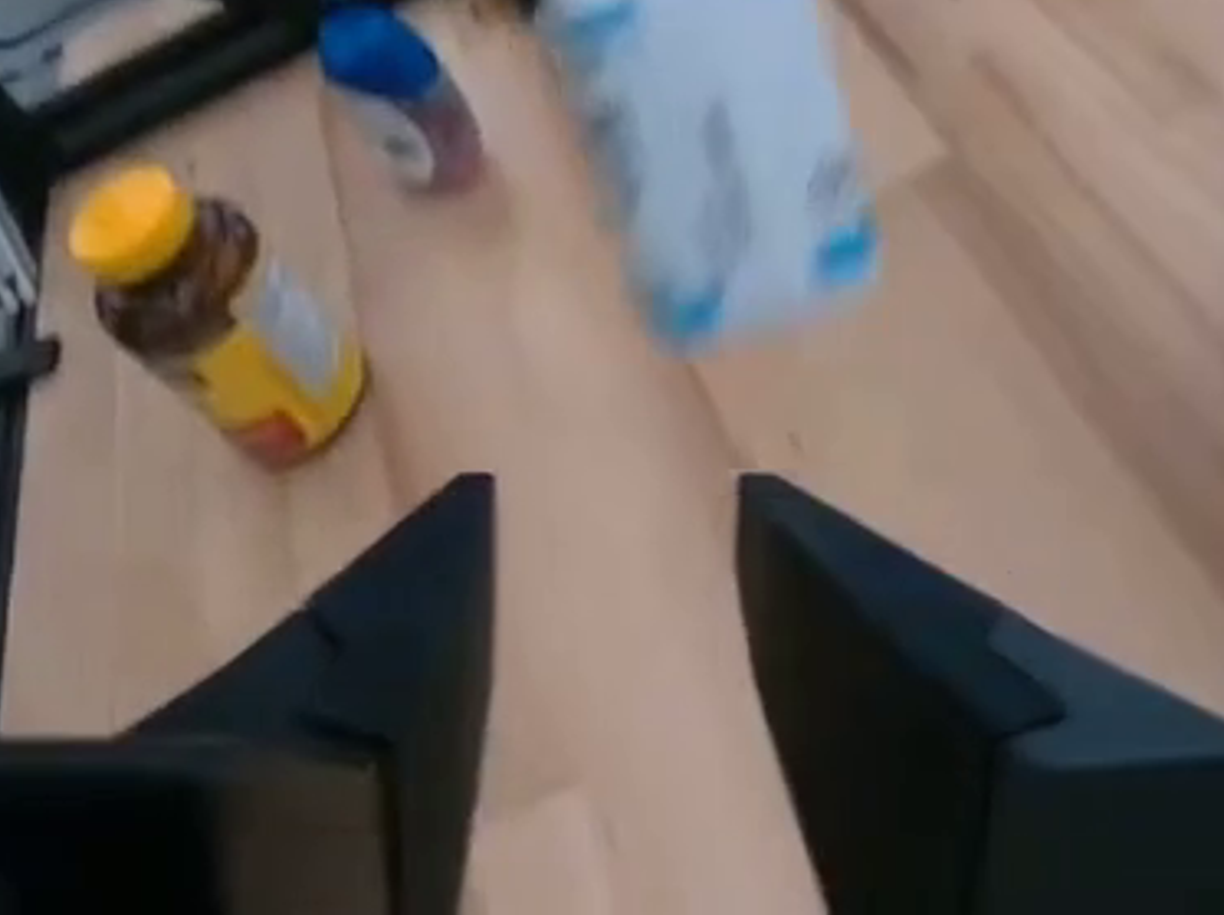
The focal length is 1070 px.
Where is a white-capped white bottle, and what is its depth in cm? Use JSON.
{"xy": [684, 31], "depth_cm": 15.1}
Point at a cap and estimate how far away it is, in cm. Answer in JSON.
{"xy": [129, 227], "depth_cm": 39.6}
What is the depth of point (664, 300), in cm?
17.3
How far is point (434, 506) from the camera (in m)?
0.10
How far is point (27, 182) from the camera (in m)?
0.69
